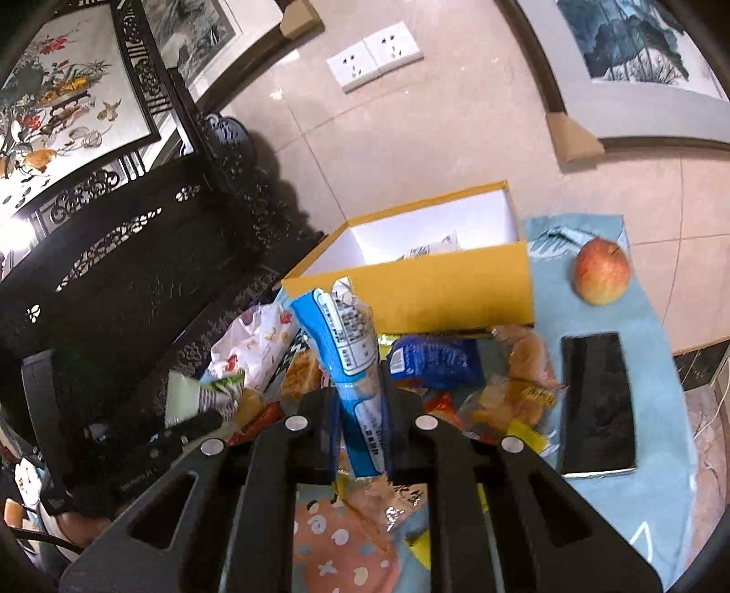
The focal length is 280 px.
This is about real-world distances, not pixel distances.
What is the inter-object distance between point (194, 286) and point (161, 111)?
1.427 ft

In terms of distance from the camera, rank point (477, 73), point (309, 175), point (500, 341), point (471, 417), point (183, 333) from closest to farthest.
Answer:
point (471, 417) < point (500, 341) < point (477, 73) < point (183, 333) < point (309, 175)

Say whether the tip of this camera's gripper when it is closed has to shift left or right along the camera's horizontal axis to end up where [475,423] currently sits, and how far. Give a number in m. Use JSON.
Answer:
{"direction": "right", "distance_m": 0.096}

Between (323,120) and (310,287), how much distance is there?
0.369 meters

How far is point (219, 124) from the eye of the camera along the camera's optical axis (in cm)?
47.1

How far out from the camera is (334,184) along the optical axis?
0.578 m

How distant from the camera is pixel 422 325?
333 millimetres

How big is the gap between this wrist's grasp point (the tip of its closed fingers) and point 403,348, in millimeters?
162

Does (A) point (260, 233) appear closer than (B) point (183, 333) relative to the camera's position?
No

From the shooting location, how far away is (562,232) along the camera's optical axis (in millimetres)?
372

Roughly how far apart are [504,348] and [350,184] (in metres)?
0.459

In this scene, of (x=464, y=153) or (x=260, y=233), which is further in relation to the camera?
(x=260, y=233)

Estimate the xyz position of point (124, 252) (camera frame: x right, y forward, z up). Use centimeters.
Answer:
(-43.4, 37.0, 8.3)

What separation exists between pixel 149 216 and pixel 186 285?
16.5 cm

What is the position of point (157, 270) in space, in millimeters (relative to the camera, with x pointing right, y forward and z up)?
(-393, 433, 53)

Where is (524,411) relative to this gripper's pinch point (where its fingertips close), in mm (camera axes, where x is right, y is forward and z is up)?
(135, 63, -58)

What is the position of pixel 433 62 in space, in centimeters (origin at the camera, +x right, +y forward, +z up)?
(12.3, 34.5, 40.7)

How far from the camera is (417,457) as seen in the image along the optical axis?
0.208 ft

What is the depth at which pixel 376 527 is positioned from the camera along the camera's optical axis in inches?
6.66

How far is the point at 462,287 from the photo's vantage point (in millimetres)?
277

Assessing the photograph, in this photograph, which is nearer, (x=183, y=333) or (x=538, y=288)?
(x=538, y=288)

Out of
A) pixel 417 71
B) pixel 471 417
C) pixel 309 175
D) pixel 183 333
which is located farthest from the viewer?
pixel 309 175

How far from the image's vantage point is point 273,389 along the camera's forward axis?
403 millimetres

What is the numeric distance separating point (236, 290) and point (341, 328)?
0.560 m

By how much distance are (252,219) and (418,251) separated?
39.5cm

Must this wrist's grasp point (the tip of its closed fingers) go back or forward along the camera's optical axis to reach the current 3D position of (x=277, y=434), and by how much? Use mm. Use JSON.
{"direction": "back", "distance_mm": 63}

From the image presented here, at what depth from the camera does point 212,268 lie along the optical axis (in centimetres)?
54.5
